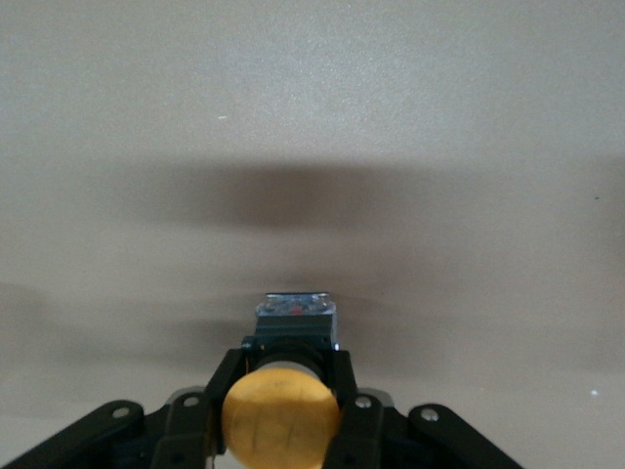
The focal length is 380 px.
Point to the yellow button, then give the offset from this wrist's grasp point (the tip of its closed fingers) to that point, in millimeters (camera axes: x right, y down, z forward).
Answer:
[281, 412], offset (1, -6, -49)

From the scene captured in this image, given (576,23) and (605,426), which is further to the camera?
(605,426)

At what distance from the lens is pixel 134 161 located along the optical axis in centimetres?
17.5

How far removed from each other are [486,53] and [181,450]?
7.20 inches

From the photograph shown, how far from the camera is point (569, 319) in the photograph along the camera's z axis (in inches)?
7.49

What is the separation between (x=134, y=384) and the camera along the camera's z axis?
0.202m

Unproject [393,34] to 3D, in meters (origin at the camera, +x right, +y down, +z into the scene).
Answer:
(0.033, -0.086, 0.161)

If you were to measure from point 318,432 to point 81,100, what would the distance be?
0.557 feet

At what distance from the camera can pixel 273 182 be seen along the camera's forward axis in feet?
0.578

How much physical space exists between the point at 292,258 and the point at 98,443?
10.7cm

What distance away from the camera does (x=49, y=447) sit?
3.76 inches

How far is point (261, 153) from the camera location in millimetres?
173

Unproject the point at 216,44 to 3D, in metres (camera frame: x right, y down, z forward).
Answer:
(-0.043, -0.083, 0.162)

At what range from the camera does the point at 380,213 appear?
179 mm

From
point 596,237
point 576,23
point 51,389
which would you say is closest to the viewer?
point 576,23

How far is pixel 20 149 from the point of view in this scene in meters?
0.174

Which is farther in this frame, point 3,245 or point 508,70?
point 3,245

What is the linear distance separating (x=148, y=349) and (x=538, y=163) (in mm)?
213
